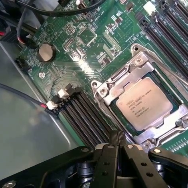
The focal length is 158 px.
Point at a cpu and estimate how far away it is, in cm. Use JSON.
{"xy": [148, 103], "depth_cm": 14.8}
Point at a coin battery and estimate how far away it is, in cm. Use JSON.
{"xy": [45, 52], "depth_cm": 18.1}
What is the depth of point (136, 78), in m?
0.15
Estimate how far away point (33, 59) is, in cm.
19.3
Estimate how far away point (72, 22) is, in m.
0.17
